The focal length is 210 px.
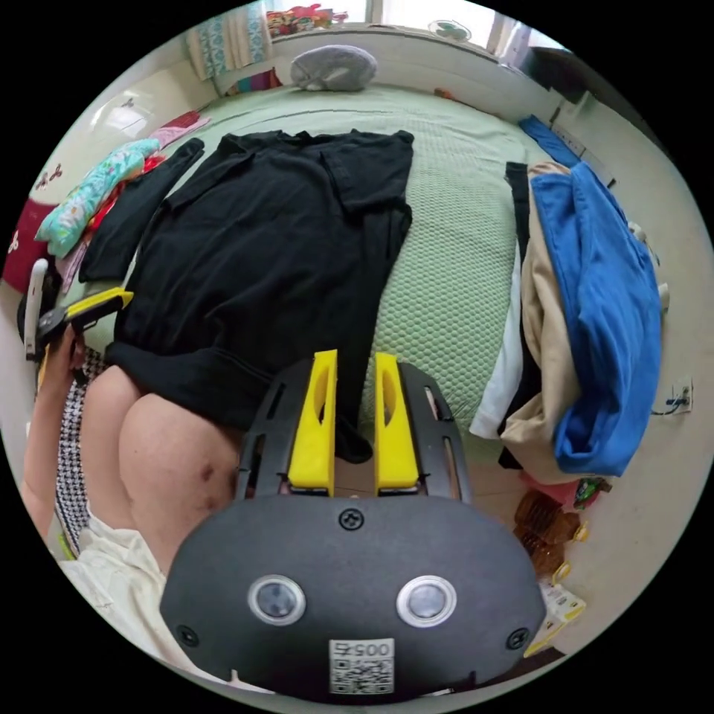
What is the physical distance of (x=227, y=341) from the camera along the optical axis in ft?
0.638

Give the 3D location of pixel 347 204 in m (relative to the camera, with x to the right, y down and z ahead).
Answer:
(-0.015, -0.196, 0.214)

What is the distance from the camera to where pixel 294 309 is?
0.194 m

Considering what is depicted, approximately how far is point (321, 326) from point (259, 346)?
6.7cm

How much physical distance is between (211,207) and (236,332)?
0.257m

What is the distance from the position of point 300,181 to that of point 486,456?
0.462m

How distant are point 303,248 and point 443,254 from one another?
0.528ft

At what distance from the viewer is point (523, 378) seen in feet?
0.517

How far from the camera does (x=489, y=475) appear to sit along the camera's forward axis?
0.644 m

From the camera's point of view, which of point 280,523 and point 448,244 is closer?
point 280,523

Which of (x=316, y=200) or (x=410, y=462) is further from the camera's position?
(x=316, y=200)

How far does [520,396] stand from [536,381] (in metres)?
0.022

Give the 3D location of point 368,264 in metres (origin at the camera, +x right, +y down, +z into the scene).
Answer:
(0.009, -0.100, 0.198)

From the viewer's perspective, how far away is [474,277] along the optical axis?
0.208 metres

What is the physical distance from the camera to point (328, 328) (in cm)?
19.2

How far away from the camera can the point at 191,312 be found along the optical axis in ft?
0.632

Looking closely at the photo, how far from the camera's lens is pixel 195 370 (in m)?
0.183

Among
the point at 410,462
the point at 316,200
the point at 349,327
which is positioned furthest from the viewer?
the point at 316,200

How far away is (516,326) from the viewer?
7.26 inches

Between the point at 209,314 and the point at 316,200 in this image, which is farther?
the point at 316,200

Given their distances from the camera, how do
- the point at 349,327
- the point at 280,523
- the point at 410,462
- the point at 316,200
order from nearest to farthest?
1. the point at 280,523
2. the point at 410,462
3. the point at 349,327
4. the point at 316,200

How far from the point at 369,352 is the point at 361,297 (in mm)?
54

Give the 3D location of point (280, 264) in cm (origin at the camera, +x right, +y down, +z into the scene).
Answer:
(-8.7, -10.8, 20.4)
